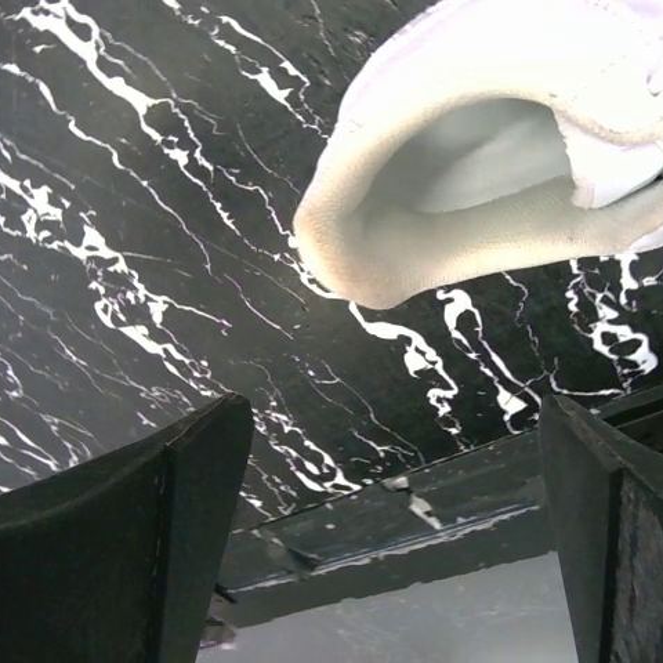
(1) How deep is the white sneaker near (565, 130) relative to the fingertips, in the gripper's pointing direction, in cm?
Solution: The white sneaker near (565, 130): 6.0 centimeters.
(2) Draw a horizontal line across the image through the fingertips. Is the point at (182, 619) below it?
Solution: Yes.
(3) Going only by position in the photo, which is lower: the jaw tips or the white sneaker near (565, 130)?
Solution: In the photo, the jaw tips appear lower than the white sneaker near (565, 130).
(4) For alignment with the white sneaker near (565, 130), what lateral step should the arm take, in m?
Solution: Looks like 0.046 meters to the right.
